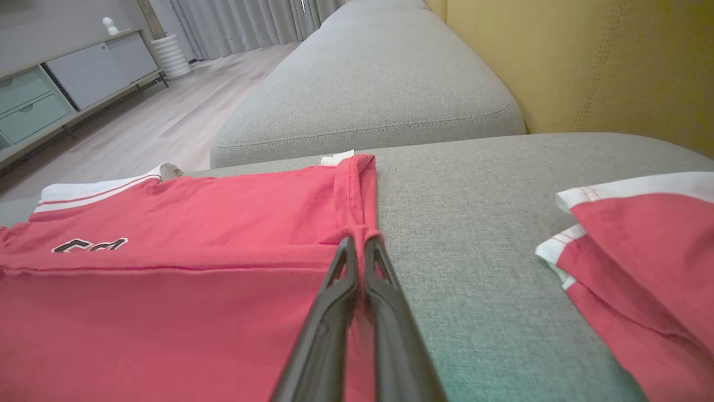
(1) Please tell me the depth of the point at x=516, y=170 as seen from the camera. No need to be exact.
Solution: Approx. 9 in.
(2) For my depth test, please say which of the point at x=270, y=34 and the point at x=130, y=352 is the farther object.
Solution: The point at x=270, y=34.
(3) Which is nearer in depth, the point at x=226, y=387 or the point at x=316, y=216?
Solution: The point at x=226, y=387.
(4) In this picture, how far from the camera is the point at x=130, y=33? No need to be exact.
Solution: Approx. 82 in.
